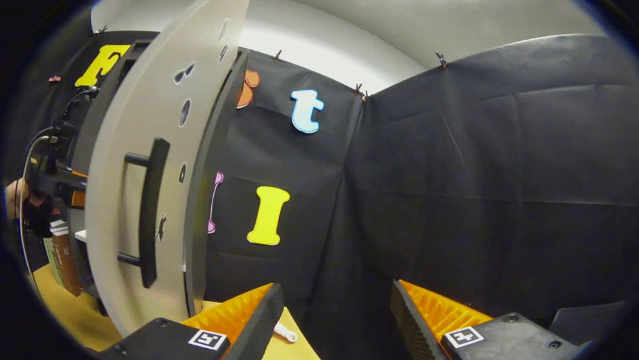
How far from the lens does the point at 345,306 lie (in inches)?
31.80

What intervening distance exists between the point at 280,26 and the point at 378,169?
122.1 centimetres

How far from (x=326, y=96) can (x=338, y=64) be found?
451 mm

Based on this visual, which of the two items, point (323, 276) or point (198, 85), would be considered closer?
point (198, 85)

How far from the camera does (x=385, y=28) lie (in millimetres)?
1458

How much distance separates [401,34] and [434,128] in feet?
4.951

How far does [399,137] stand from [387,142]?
0.062m

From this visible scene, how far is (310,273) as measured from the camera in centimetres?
98.7

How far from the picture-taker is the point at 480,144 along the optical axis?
0.527 meters

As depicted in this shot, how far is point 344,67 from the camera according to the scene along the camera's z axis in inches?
50.53

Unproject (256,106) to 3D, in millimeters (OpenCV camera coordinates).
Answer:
(-273, -357, 889)

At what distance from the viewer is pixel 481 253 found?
1.456 feet

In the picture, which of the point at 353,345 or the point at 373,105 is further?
the point at 373,105

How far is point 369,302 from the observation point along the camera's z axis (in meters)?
0.712

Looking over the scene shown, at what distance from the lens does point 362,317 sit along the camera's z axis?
711 millimetres

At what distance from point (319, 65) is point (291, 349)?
1.515 meters

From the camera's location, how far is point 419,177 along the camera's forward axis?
693 millimetres

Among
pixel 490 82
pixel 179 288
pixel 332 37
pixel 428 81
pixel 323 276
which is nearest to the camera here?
pixel 179 288

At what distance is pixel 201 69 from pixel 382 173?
29.47 inches

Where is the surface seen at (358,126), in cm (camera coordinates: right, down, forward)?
(19.4, -30.6, 107.4)

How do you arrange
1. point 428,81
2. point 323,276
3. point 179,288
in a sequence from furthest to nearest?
point 323,276
point 428,81
point 179,288

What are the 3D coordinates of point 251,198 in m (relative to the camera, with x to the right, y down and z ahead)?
(-0.279, 0.084, 0.876)
